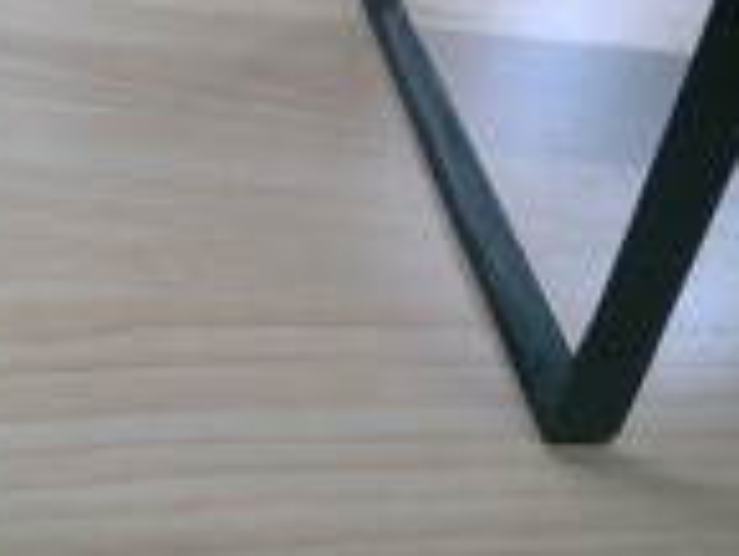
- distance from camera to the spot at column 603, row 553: 17.1 cm.
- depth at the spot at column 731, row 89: 15.2 cm.
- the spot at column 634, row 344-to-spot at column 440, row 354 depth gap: 2.8 cm.
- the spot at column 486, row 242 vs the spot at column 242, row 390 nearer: The spot at column 242, row 390.
